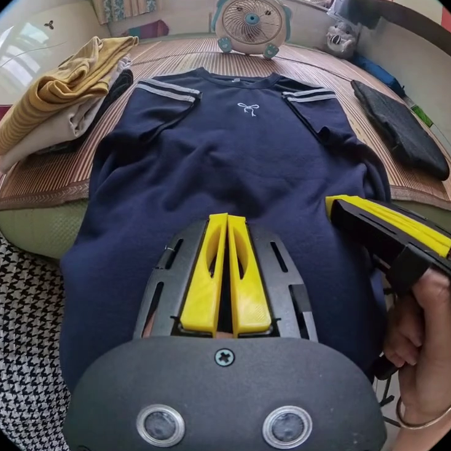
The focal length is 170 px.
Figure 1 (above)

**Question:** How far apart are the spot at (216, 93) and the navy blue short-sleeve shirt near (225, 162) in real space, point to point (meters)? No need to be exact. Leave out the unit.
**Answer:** 0.23

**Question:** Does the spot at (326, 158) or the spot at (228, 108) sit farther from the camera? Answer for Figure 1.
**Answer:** spot at (228, 108)

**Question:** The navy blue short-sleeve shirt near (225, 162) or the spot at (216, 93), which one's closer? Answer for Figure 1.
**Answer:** navy blue short-sleeve shirt near (225, 162)

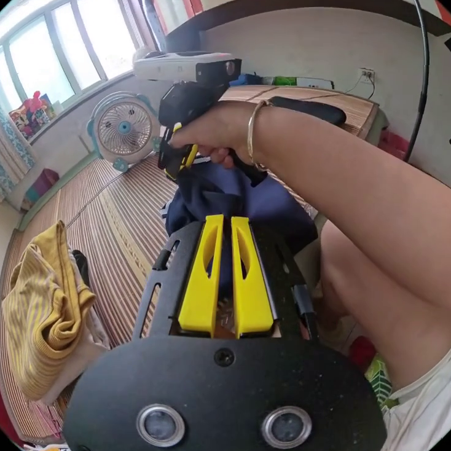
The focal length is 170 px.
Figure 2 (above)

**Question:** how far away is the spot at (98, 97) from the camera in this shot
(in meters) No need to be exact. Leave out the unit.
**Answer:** 1.05

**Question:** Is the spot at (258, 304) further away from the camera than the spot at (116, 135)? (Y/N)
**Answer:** N

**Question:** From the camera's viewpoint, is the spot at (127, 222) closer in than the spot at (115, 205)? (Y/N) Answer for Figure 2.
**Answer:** Y

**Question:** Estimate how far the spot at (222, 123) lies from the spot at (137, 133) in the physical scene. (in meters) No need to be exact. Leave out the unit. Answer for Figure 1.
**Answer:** 0.15

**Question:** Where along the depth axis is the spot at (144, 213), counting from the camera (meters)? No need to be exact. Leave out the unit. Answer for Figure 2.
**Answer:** 0.46

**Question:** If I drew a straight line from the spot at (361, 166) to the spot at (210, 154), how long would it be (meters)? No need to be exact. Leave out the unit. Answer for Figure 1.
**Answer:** 0.26

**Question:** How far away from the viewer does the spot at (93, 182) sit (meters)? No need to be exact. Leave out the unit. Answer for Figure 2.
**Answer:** 0.74

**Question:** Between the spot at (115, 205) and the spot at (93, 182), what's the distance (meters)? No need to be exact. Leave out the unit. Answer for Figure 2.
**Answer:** 0.42

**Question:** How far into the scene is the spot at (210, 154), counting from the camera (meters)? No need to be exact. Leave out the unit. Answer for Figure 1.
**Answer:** 0.24

